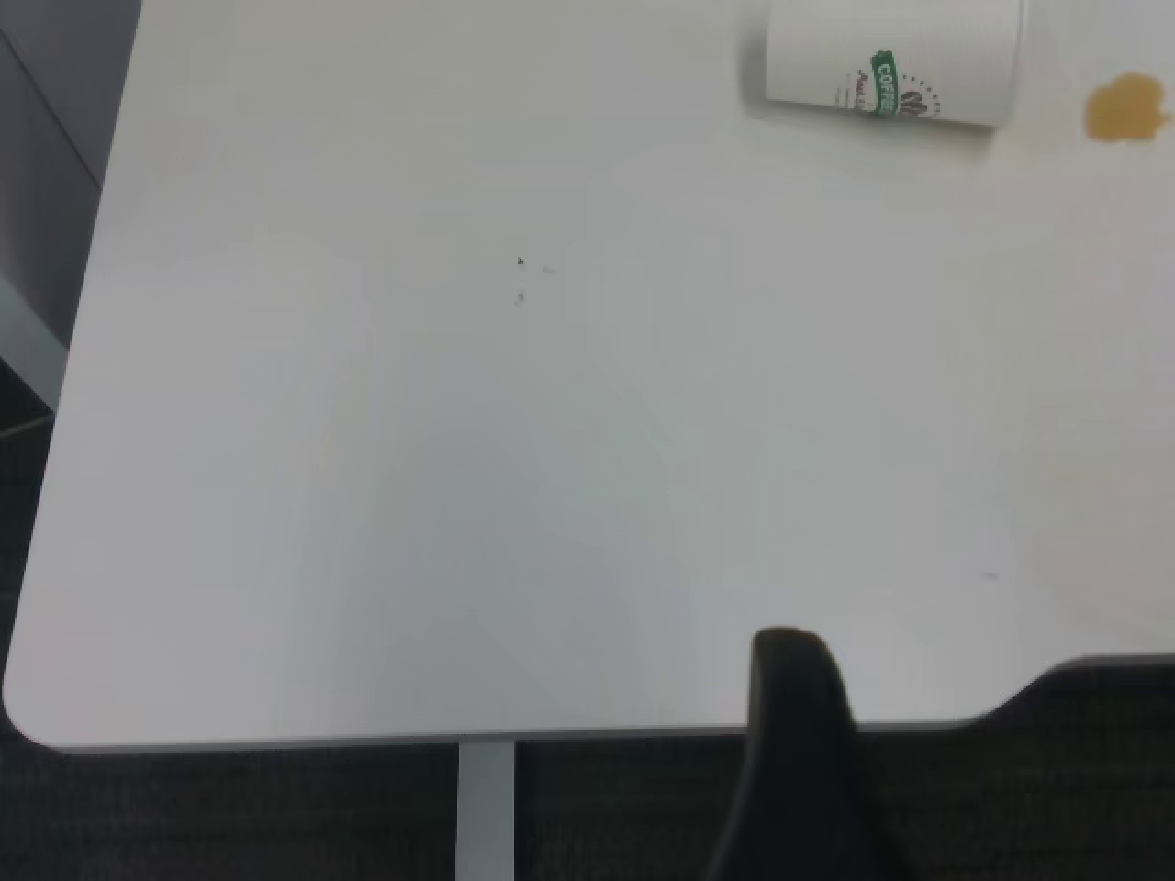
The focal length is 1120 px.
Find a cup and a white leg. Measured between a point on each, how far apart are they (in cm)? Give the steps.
Cup: pixel (895, 61), depth ~ 55.2 cm
White leg: pixel (485, 808), depth ~ 136.8 cm
Offset across the image ~ 68.3 cm
Depth offset = 136.8 - 55.2 = 81.6 cm
Distance = sqrt(offset across the image**2 + depth offset**2) = sqrt(68.3**2 + 81.6**2) = 106.4 cm
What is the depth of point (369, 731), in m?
0.469
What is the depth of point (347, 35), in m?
0.630
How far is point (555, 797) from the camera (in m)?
1.381
